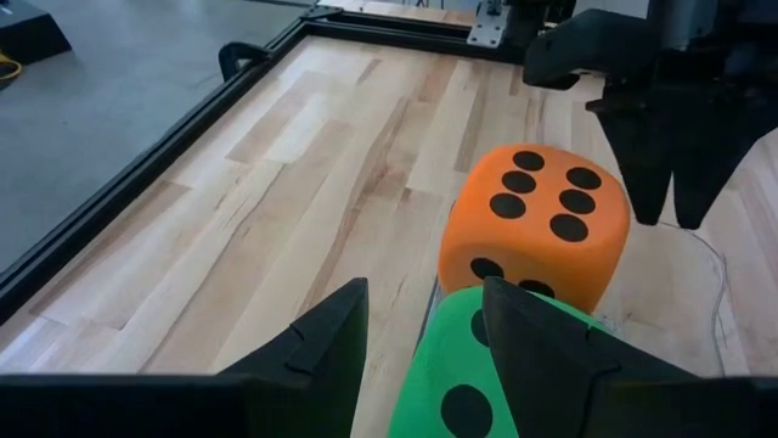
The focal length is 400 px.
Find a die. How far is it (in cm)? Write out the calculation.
Position in the image: (536, 231)
Edge pixels: (451, 213), (624, 237)
Span in the image = √((624 − 451)² + (237 − 213)²) = 175 px
Real span ≈ 7.9 cm
Depth = focal length × real span ÷ span in the image = 400 × 7.9 ÷ 175 = 18.1 cm
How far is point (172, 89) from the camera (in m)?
2.363
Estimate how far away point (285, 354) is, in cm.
6.3
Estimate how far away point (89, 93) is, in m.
2.338
